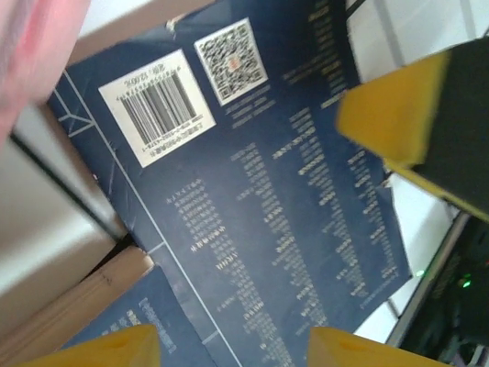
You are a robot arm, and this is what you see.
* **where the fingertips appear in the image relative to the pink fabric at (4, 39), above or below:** below
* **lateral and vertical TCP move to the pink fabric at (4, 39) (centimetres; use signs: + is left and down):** [+6.6, -7.1]
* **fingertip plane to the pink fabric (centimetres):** 4.6
